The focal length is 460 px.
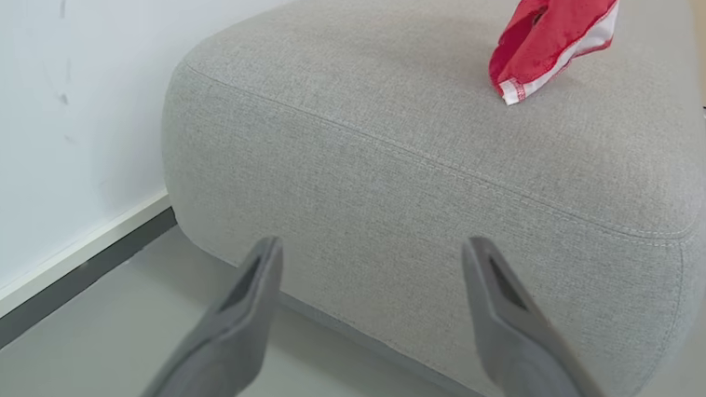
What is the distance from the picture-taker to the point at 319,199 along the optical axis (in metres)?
0.413

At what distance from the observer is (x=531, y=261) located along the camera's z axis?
344 mm

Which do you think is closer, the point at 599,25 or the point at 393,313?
the point at 599,25

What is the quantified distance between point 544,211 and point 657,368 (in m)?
0.175

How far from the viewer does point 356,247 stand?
0.413 metres

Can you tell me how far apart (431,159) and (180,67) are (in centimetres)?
28.4

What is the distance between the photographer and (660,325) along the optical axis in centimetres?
33.3

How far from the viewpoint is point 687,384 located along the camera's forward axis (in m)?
0.560

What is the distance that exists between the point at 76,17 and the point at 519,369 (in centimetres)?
57.1

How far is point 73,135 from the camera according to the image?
1.754 ft

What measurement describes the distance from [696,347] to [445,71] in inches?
22.11

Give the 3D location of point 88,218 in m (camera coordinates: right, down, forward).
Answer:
(-0.340, 0.026, 0.586)

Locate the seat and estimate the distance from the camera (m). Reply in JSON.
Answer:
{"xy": [425, 160], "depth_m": 0.373}

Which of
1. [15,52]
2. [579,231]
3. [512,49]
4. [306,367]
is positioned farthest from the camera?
[306,367]

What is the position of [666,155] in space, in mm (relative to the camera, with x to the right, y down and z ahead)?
(268, -38, 371)

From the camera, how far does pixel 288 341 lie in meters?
0.577

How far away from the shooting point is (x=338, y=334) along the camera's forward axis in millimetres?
591

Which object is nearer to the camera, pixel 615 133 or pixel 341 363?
pixel 615 133
